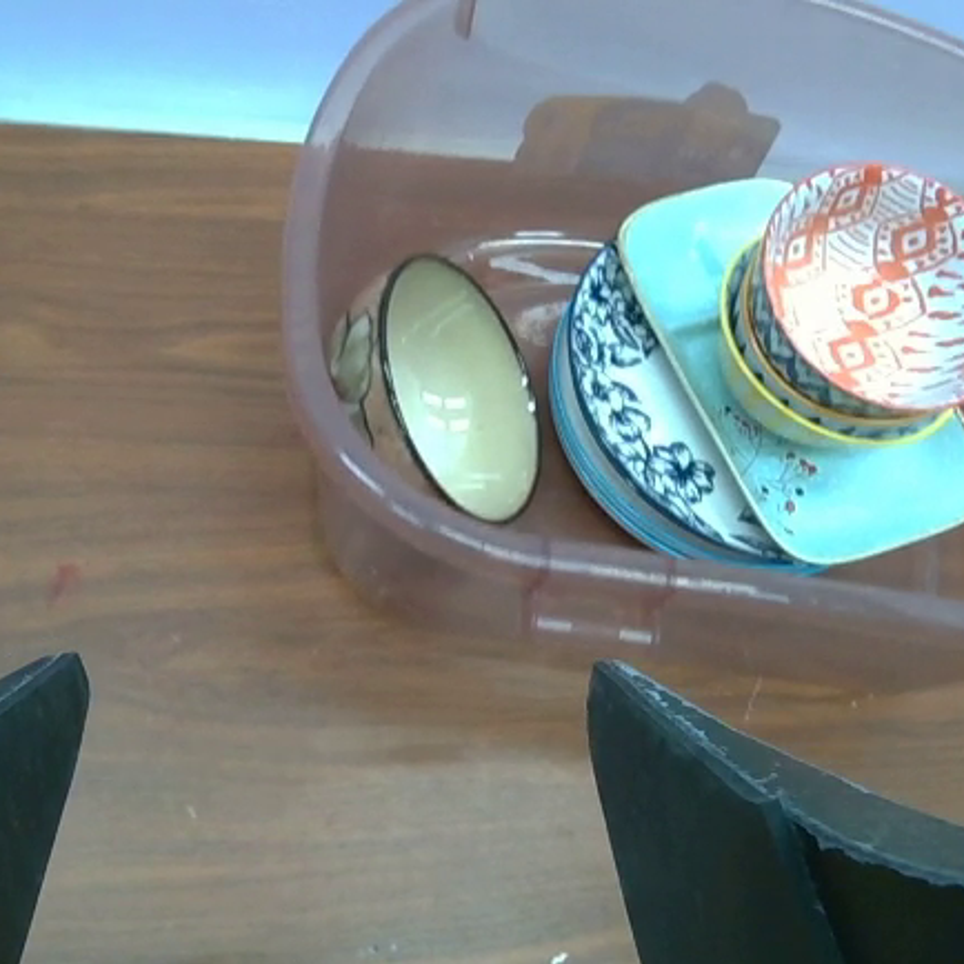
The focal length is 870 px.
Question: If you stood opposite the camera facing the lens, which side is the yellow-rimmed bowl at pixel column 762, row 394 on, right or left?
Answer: left

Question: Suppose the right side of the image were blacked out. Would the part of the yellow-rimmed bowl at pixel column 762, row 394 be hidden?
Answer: yes

